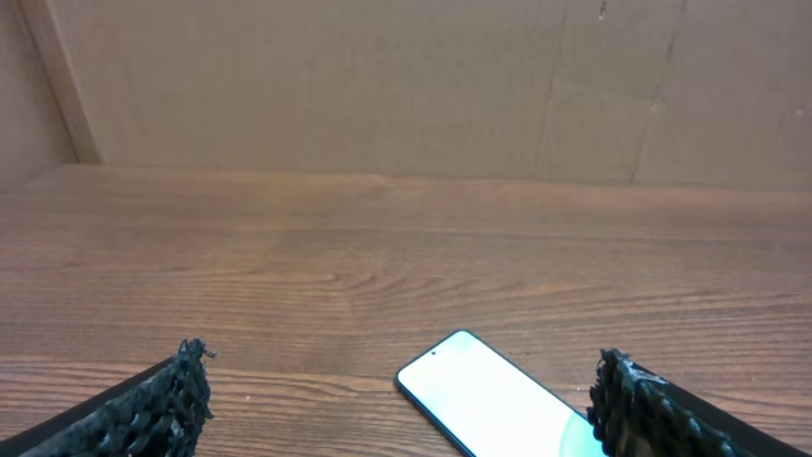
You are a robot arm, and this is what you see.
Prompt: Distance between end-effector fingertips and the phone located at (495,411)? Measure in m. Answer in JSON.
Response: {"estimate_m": 0.207}

